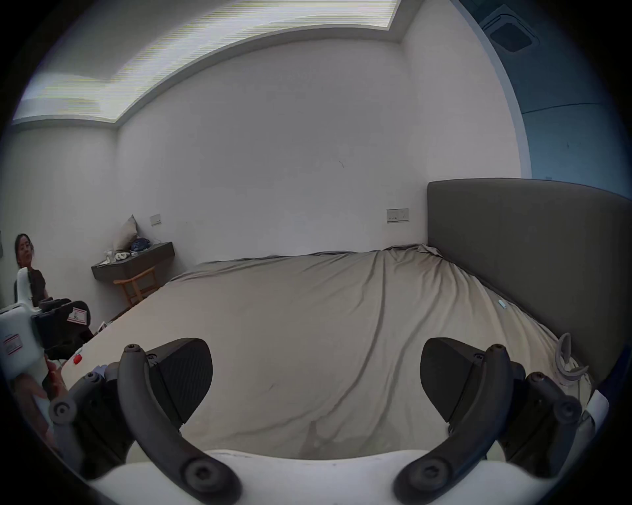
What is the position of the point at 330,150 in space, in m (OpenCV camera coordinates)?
(0.102, -0.733, 1.206)

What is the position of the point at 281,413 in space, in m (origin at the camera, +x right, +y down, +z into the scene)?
(-0.078, 0.362, 0.317)

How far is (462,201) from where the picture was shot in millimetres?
806

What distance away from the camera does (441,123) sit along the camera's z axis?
1.032 metres

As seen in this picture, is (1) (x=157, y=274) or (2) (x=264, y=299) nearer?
(2) (x=264, y=299)

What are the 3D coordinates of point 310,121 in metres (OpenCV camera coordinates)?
(-0.042, -0.950, 1.144)

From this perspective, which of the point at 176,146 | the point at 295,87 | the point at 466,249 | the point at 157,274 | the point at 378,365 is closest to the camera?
the point at 378,365

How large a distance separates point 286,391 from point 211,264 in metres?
1.361

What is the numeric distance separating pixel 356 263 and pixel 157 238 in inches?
75.50

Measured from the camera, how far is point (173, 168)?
126.6cm

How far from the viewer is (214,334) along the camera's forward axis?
23.37 inches

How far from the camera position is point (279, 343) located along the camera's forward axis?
0.553m

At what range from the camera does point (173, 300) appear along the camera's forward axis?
843mm

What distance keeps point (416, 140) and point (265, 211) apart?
1285mm

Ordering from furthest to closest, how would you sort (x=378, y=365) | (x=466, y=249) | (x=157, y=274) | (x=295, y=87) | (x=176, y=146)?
(x=157, y=274)
(x=176, y=146)
(x=295, y=87)
(x=466, y=249)
(x=378, y=365)

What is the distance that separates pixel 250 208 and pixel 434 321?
1359 millimetres

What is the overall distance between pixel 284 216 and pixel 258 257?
403mm

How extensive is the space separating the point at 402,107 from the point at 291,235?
4.410 feet

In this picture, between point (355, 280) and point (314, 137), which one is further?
point (314, 137)

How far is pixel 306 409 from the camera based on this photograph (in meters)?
0.327

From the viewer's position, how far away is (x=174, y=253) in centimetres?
151.5

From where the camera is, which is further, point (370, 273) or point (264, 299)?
point (370, 273)

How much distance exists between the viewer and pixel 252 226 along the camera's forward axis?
55.28 inches
